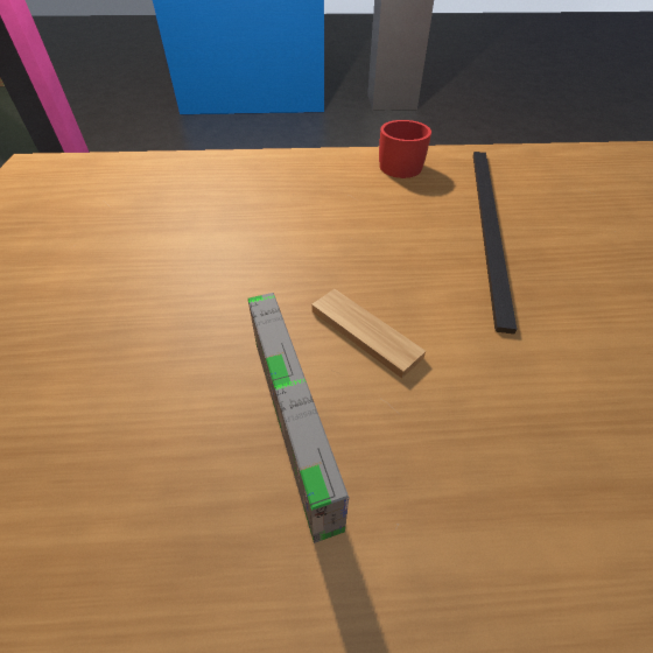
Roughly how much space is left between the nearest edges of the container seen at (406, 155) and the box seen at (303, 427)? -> Approximately 268mm
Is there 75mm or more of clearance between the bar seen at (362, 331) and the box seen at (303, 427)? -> No
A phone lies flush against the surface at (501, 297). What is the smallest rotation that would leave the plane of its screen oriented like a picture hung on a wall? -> Approximately 90°
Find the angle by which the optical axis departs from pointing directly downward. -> Approximately 42°
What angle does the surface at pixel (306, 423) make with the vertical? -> Approximately 90°
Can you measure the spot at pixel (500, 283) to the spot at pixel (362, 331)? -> Approximately 131mm
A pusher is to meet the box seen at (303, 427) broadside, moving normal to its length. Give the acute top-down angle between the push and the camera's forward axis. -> Approximately 71°
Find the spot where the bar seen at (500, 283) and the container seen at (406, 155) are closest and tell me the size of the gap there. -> Approximately 59mm
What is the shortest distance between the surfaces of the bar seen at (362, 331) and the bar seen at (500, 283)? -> Approximately 64mm
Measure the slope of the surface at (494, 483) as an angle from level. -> Approximately 0°
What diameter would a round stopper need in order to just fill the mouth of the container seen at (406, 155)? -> Approximately 49mm
